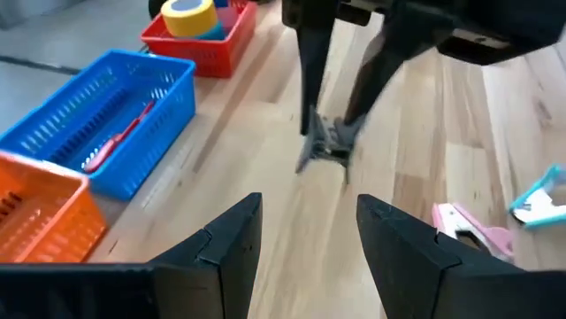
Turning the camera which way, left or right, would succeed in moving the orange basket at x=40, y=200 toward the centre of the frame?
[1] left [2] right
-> 1
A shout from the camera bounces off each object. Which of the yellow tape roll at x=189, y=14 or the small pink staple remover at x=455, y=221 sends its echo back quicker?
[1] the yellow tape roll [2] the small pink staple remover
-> 2
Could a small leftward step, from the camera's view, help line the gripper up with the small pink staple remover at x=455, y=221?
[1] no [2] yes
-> 1
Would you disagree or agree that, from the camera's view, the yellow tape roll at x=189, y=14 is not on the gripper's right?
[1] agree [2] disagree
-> 1
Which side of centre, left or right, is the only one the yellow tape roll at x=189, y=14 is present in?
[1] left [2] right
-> 1
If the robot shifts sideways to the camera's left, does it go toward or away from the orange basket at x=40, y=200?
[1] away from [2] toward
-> 2
